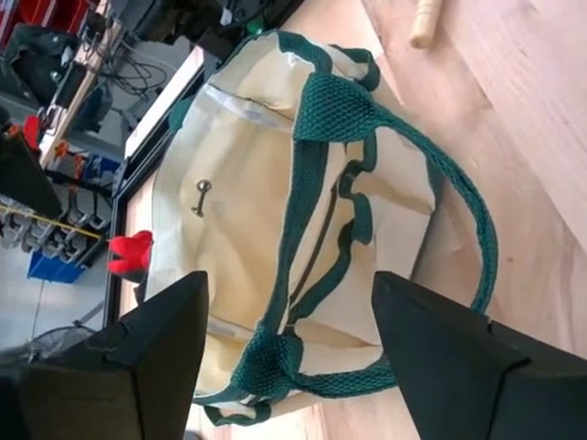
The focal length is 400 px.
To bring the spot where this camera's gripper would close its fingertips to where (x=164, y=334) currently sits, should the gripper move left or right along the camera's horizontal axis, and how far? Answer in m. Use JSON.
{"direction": "left", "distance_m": 0.023}

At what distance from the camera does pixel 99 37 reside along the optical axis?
1790 millimetres

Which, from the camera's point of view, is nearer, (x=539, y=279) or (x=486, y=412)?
(x=486, y=412)

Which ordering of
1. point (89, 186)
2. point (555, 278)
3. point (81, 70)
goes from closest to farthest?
point (555, 278) → point (81, 70) → point (89, 186)

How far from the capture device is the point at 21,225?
9.353 ft

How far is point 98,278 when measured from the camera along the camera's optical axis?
10.542ft

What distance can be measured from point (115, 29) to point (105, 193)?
161.5 cm

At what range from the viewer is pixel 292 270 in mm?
161

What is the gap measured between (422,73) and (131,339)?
30.7cm

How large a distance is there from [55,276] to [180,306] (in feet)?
13.650

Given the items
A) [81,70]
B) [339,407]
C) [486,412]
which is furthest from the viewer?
[81,70]

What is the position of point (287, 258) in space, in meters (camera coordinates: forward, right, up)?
(0.151, -0.003, -0.015)

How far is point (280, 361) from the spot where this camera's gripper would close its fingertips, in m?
0.057

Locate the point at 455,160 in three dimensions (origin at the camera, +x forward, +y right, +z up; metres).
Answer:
(0.271, 0.106, 0.039)

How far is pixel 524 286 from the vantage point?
222 mm

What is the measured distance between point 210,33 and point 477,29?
313 mm

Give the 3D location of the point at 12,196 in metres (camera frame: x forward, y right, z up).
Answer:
(0.299, -0.227, 0.019)

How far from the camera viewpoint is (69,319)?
3.448 meters

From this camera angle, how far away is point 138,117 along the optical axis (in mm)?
3464

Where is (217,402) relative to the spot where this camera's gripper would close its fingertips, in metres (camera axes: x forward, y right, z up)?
(0.054, -0.032, -0.057)

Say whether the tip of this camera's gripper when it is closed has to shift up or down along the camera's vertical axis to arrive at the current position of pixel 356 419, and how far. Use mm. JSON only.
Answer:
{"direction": "down", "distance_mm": 114}

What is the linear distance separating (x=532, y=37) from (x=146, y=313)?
288mm

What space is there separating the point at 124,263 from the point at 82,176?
2.926m

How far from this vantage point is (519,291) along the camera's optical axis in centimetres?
22.3

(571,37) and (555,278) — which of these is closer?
(555,278)

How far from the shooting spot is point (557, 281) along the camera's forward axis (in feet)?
0.697

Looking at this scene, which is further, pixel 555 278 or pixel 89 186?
pixel 89 186
